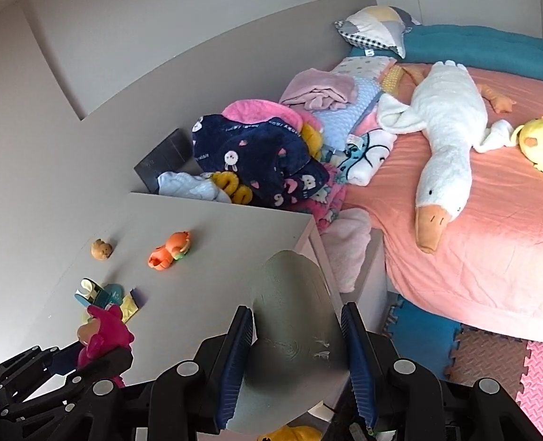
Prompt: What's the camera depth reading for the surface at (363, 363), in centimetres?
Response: 7.6 cm

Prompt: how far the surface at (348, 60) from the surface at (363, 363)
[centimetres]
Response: 162.3 cm

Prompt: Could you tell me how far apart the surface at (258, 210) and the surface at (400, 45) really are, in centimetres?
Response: 151.0 cm

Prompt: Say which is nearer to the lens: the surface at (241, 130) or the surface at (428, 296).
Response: the surface at (241, 130)

